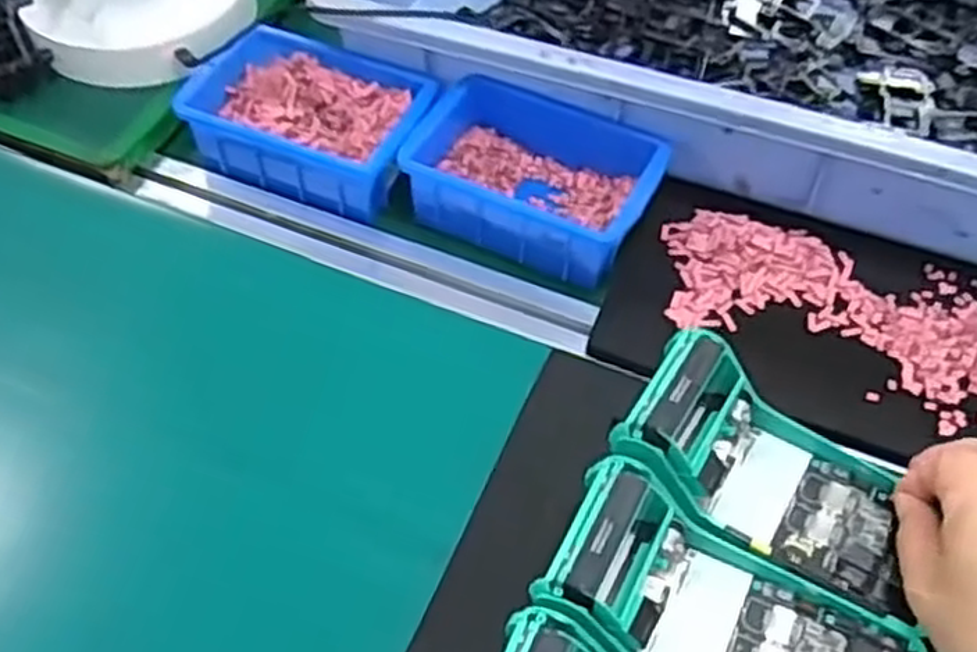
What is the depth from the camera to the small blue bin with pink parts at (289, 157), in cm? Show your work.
Opposite edges: (175, 94), (396, 171)
Real size parallel to the image plane ≈ 15.5 cm
Apparent size = sqrt((396 - 175)^2 + (171 - 94)^2) = 234 px
Focal length ≈ 900 px
Depth = focal length * real size / apparent size = 900 * 15.5 / 234 = 59.6 cm
